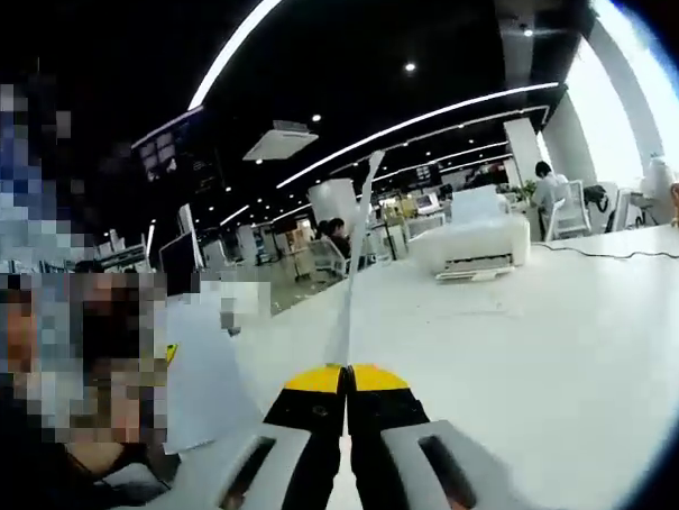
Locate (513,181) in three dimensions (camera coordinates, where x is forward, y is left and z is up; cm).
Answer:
(431.4, -413.7, 178.3)

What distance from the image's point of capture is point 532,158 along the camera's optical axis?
350.9 cm

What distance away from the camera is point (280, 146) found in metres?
3.309

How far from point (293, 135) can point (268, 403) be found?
3399mm

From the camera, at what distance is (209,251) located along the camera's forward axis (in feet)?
12.178

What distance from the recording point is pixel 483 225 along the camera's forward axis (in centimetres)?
67.2

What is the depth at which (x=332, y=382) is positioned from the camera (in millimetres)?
93

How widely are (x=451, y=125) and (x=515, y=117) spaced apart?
5.332 ft

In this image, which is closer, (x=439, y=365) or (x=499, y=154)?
(x=439, y=365)

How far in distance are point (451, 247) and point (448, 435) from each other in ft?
2.535

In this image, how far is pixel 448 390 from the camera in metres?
0.259

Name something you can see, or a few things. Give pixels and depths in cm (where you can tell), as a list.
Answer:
- thin dark cable (617,257)
- white printer (476,246): 68.7 cm
- loose white sheet (210,367)

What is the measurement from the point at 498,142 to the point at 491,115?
96.0 cm

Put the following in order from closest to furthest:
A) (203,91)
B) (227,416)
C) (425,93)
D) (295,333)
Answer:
1. (227,416)
2. (295,333)
3. (203,91)
4. (425,93)

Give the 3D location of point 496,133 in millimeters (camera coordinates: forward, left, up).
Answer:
(4240, -3799, 2998)

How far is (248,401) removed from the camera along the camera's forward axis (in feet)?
1.112

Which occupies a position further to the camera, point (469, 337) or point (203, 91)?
point (203, 91)

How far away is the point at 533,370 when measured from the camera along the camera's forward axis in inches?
8.40
